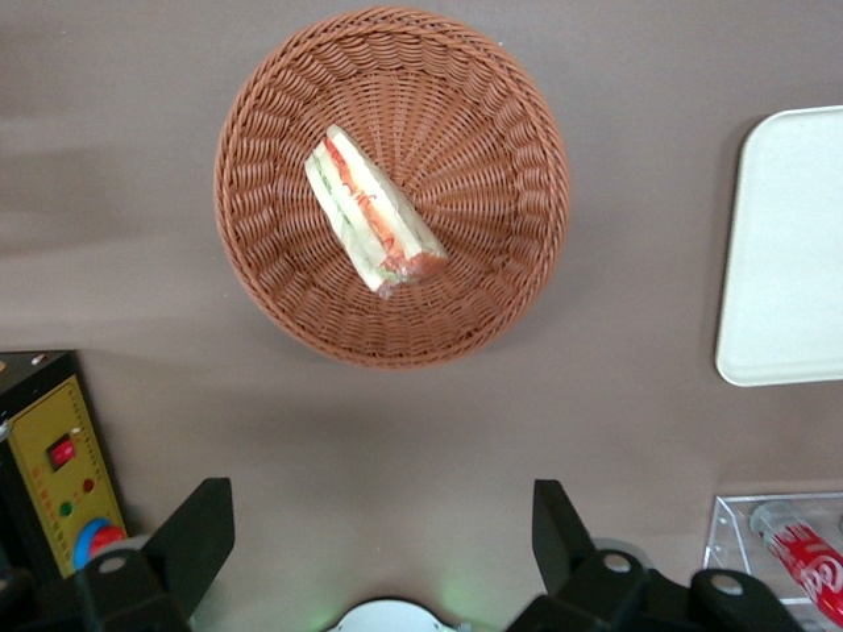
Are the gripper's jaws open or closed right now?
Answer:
The gripper is open.
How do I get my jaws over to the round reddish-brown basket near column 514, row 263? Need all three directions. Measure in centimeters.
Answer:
right by 9.5 cm, up by 5.5 cm, forward by 31.4 cm
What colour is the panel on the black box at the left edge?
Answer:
The panel is yellow.
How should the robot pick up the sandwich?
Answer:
Gently, without squeezing it.
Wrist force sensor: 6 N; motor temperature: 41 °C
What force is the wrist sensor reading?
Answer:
6 N
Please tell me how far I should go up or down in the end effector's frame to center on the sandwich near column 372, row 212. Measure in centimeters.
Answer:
up by 9.7 cm
